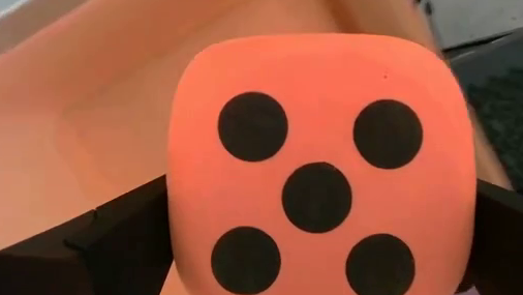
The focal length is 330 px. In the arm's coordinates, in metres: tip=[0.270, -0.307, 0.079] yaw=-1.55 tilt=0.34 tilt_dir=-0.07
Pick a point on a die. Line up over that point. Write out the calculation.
Die: pixel (321, 179)
Going straight down, the gripper lands at: (310, 180)
Offset right in the image: about -0.001 m
Offset up in the image: about 0.006 m
Image right, in the arm's axes = (cos(yaw), sin(yaw)) = (cos(-1.55), sin(-1.55)) = (0.021, -1.000)
Image up, in the arm's axes = (-sin(yaw), cos(yaw)) = (1.000, 0.021)
Move = offset right * image right + offset up * image up = -0.001 * (0.021, -1.000) + 0.006 * (1.000, 0.021) = (0.006, 0.001) m
New position = tip + move = (0.270, -0.307) + (0.006, 0.001) = (0.276, -0.306) m
Length of the move = sqrt(0.006^2 + 0.001^2) = 0.006 m
Already lined up (within 0.02 m)? 0.006 < 0.02, so yes
